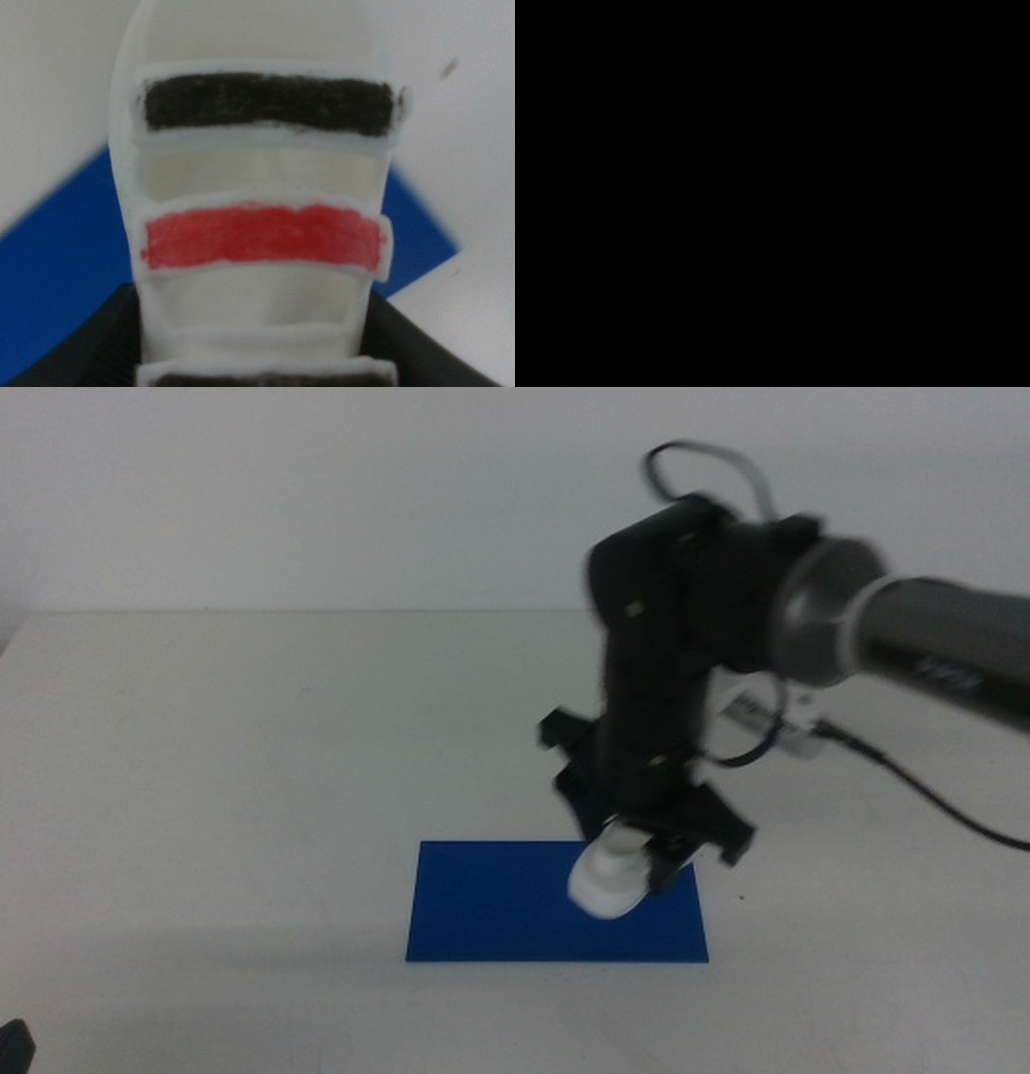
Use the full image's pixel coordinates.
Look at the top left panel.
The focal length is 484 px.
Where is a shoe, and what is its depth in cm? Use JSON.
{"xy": [254, 194], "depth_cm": 8.2}
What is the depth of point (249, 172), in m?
0.084
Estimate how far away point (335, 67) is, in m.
0.082
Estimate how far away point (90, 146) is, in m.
0.158
